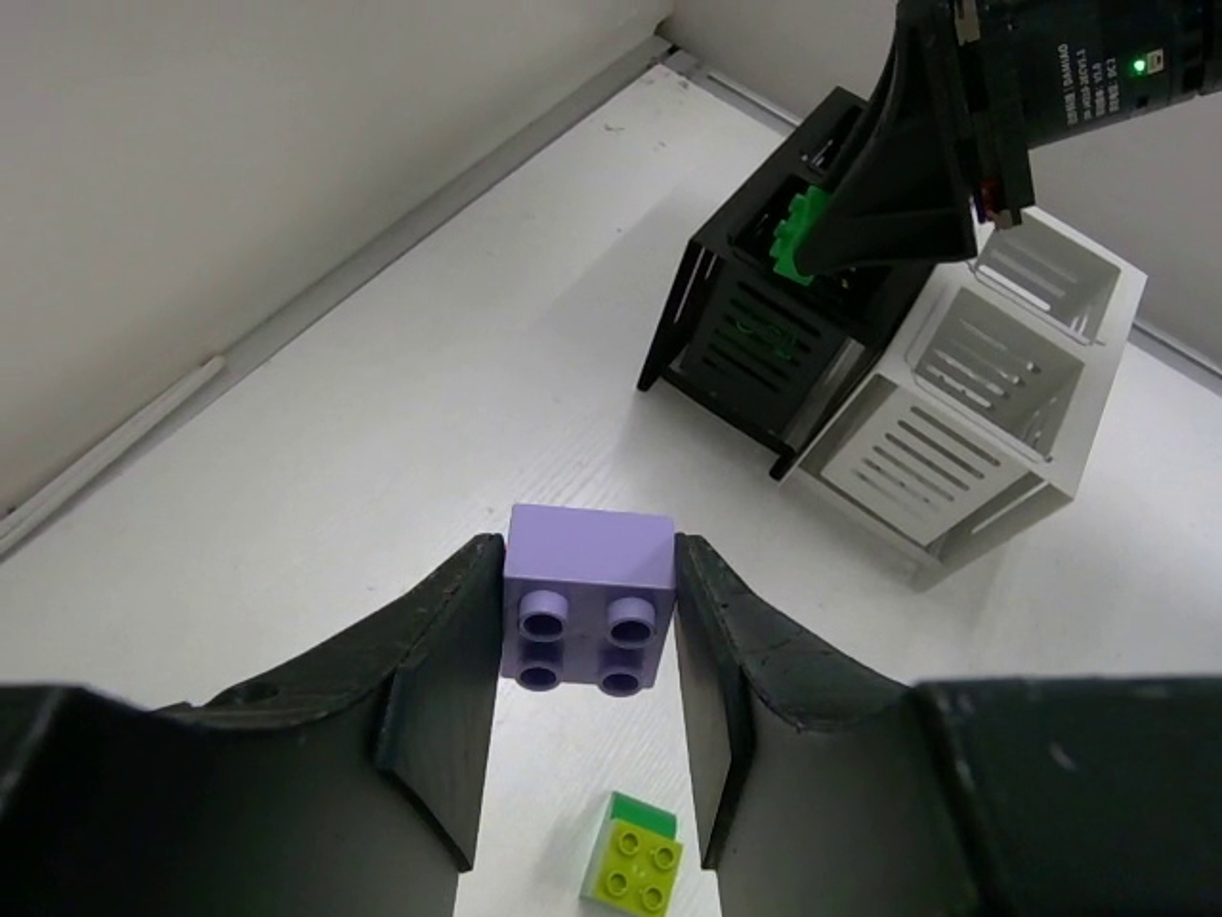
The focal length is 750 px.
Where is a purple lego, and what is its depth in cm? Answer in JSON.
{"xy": [590, 597], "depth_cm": 13.1}
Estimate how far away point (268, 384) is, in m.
0.433
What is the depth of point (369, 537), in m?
0.400
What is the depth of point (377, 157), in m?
0.479
